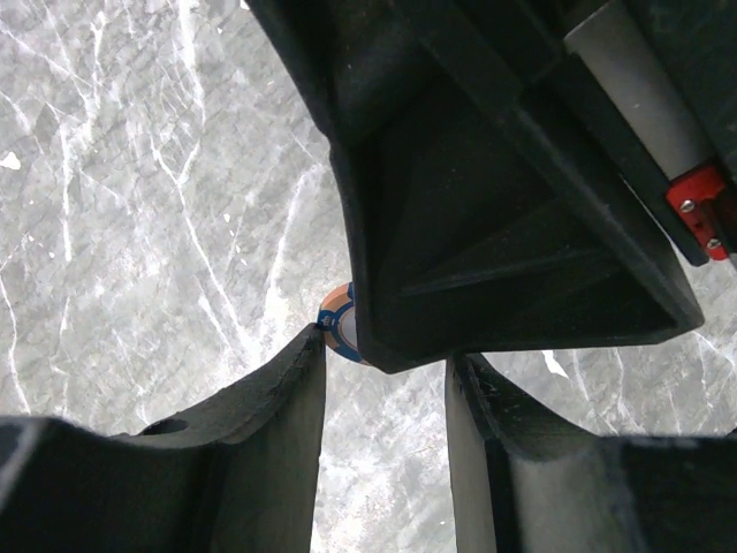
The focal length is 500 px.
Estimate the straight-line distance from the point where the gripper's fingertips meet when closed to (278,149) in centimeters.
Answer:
20.5

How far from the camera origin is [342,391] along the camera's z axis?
0.321 meters

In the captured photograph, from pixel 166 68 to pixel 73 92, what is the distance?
59 millimetres

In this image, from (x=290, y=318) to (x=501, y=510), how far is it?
0.267 meters

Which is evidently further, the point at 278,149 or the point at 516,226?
the point at 278,149

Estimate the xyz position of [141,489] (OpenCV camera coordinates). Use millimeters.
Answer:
(-22, 21, 50)

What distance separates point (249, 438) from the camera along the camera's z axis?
7.4 cm

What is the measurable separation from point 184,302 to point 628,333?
0.283m

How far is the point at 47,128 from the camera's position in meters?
0.323

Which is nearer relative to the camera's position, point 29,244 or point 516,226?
point 516,226

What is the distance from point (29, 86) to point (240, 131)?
0.430ft

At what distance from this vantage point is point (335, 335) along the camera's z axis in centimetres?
14.5

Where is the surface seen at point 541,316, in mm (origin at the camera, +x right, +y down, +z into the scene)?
(37, 9, 104)

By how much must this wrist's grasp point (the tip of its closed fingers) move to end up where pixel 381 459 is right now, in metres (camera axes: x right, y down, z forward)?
(0.002, 0.100, 0.172)

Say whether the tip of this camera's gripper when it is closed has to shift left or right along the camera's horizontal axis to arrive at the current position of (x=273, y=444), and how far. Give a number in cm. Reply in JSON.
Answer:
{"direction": "left", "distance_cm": 2.3}

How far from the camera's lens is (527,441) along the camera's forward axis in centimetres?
6.8

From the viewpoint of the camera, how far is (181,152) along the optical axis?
0.320 metres

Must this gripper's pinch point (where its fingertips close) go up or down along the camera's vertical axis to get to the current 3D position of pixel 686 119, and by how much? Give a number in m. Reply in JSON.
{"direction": "up", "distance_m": 0.041}

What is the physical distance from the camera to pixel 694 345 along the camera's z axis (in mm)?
310

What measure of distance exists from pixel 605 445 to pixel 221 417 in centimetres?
6.3

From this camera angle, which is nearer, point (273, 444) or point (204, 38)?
point (273, 444)

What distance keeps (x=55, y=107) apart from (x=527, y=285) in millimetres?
334

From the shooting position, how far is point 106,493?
0.151 ft

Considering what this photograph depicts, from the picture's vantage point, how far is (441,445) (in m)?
0.320

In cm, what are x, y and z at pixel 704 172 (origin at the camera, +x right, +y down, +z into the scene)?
(5.3, -1.6, 7.4)
